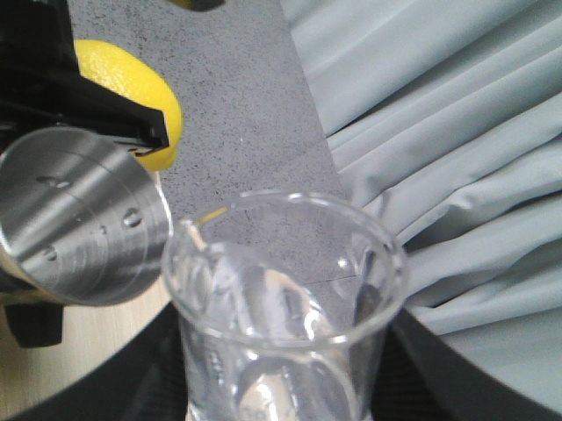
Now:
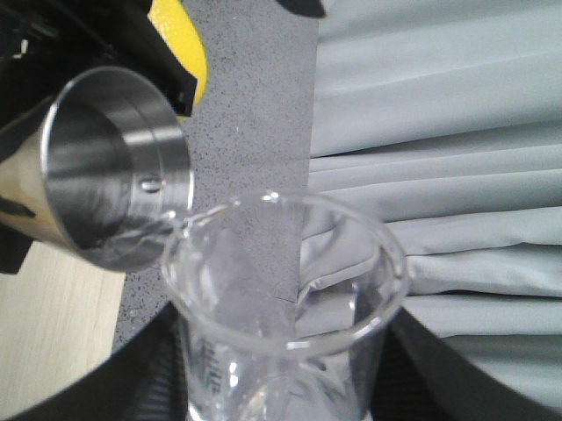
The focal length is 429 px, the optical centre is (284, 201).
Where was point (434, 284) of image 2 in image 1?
[494, 207]
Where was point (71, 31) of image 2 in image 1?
[18, 118]
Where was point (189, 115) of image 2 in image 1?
[168, 145]
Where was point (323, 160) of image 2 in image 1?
[340, 134]
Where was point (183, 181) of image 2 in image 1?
[157, 204]
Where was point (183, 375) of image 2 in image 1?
on the gripper
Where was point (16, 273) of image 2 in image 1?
[60, 342]
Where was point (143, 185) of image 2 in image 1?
[125, 221]
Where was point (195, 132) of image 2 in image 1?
[202, 160]
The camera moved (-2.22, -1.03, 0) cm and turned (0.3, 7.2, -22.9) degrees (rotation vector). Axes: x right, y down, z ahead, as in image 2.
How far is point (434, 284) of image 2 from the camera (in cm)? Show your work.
Match in image 1: (494, 207)
Lens distortion: small
Corrected for the turn = (494, 207) rotated by (-0.3, -7.2, 22.9) degrees = (414, 276)
Disparity in x = 414 - 434 = -20 px
Pixels from centre = 414 - 284 = 130 px
Depth = (focal length * move right - pixels from centre * move ahead) / disparity = (429 * (-2.22) - 130 * 0) / (-20) = (-952.38 - 0) / (-20) = -952.38 / (-20) = 47.6 cm
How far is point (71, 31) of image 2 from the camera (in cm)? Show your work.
Match in image 1: (18, 118)
Lens distortion: small
Corrected for the turn = (18, 118) rotated by (-0.3, -7.2, 22.9) degrees = (-2, -3)
Disparity in x = -2 - 71 = -73 px
Pixels from centre = -2 - 284 = -286 px
Depth = (focal length * move right - pixels from centre * move ahead) / disparity = (429 * (-2.22) - (-286) * 0) / (-73) = (-952.38 - 0) / (-73) = -952.38 / (-73) = 13.0 cm
